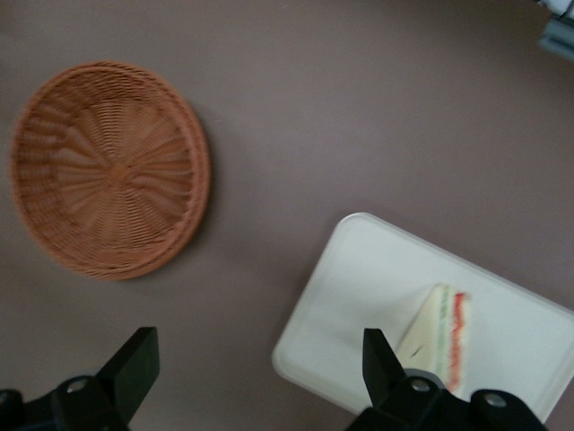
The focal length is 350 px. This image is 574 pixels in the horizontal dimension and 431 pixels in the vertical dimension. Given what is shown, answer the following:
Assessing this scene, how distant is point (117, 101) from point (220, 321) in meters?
0.355

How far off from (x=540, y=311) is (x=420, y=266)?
0.172 m

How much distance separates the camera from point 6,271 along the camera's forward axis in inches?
21.82

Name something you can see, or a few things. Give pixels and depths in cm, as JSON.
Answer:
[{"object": "tray", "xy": [368, 287], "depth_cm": 49.7}, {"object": "basket", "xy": [108, 169], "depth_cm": 51.2}, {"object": "sandwich", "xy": [441, 334], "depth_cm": 42.7}]

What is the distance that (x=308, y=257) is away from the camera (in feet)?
1.653

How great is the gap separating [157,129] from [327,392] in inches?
18.00

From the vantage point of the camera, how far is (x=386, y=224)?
487 mm

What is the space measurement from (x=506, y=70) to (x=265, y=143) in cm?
33.7

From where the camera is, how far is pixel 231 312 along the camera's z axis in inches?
20.53

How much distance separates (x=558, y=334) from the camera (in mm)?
474

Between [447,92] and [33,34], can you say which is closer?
[447,92]

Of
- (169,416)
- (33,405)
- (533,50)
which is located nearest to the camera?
(33,405)

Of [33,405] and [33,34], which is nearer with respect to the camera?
[33,405]

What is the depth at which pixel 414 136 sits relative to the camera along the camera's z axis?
477 mm

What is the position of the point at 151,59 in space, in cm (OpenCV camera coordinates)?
(-20.2, -23.4, 50.6)

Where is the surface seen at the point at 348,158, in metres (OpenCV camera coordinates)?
(0.083, -0.086, 0.488)

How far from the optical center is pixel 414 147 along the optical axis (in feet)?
1.568

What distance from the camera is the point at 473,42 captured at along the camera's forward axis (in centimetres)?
46.0
